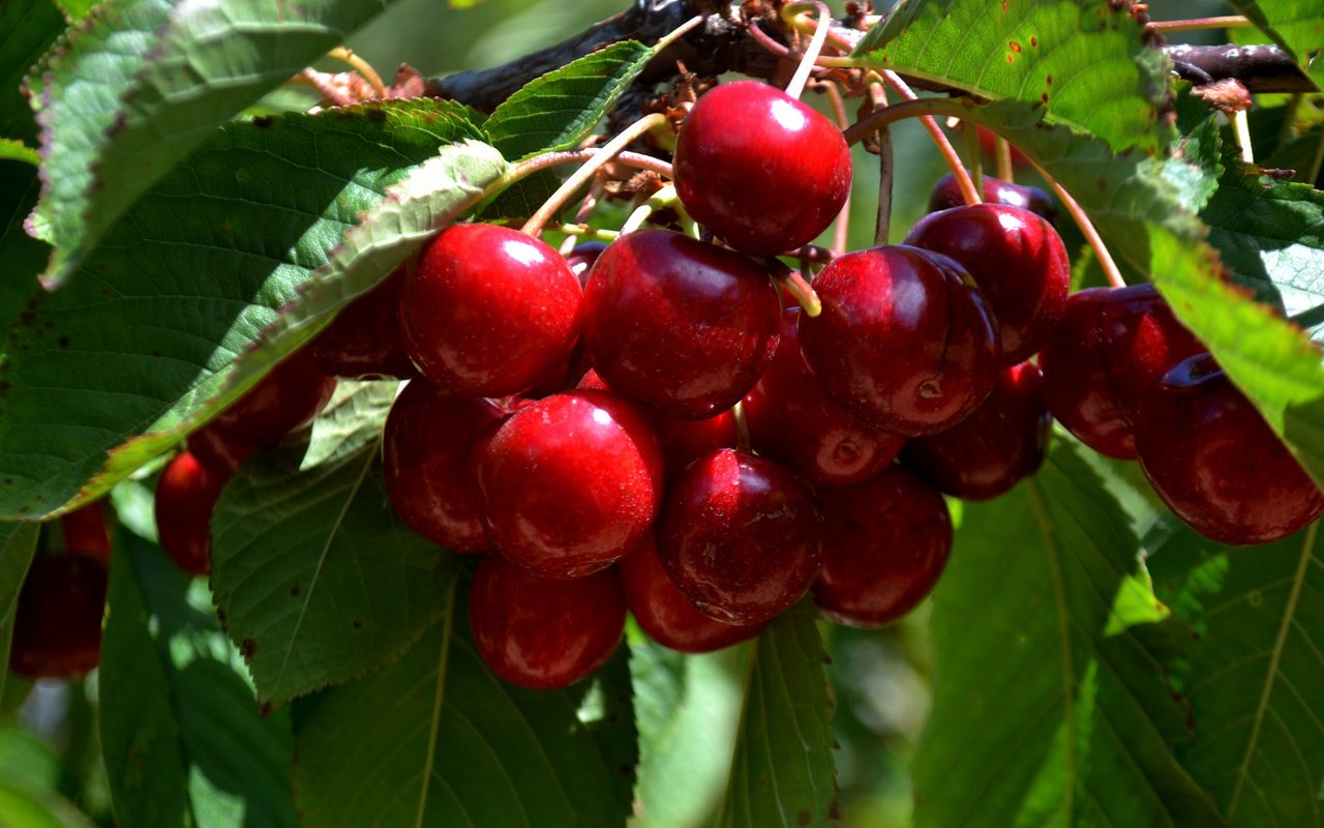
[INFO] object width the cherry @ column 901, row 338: 2cm
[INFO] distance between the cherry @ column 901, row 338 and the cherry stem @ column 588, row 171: 4cm
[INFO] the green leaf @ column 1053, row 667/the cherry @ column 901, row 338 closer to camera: the cherry
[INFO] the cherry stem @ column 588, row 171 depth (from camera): 21cm
